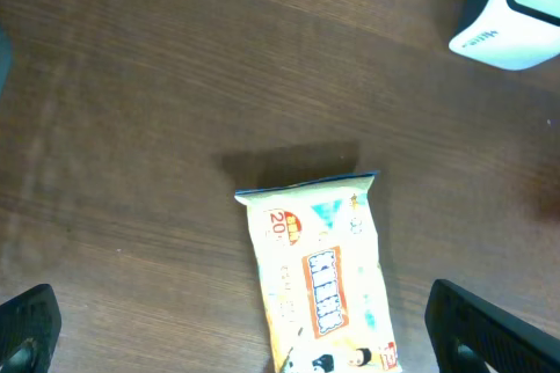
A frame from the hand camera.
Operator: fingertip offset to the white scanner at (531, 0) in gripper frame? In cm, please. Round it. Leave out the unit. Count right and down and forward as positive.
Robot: 25, -6, 29
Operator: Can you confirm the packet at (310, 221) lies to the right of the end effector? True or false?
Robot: true
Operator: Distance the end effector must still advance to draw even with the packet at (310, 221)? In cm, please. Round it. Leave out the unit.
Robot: 22
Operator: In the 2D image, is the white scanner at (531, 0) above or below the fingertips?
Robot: above
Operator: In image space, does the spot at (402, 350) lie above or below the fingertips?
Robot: below
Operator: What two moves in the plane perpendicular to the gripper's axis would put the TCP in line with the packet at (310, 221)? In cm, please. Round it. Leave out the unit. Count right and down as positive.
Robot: 6, 12
